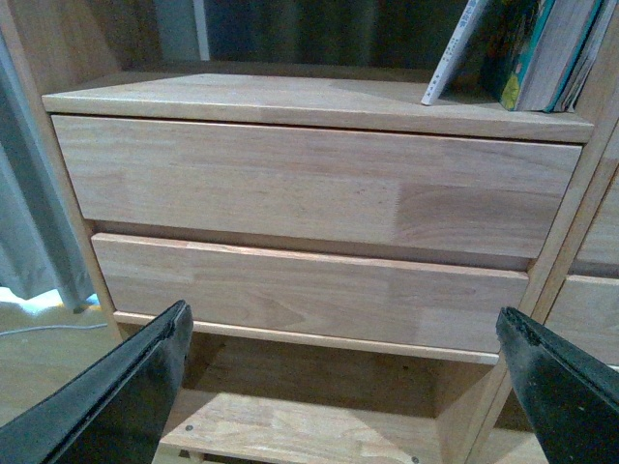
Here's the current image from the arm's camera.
Which object, the surface at (x=110, y=128) or the surface at (x=574, y=55), has more distance to the camera?
Answer:
The surface at (x=110, y=128).
depth of the surface at (x=455, y=118)
Use meters.
Answer:
0.366m.
Tell me the distance from the viewpoint to the surface at (x=590, y=16). Use meters.
Answer:
0.338m.
Let me know whether the surface at (x=538, y=43) is farther from the camera than 0.5m.
Answer:
No.
How much is the distance from the surface at (x=455, y=118) to the surface at (x=617, y=241)? Use meters.
Answer:
0.230m.
Camera-to-surface at (x=617, y=241) range? Use meters.
Answer:
0.411m.
Camera-to-surface at (x=437, y=129) range? Use meters.
Answer:
0.373m.
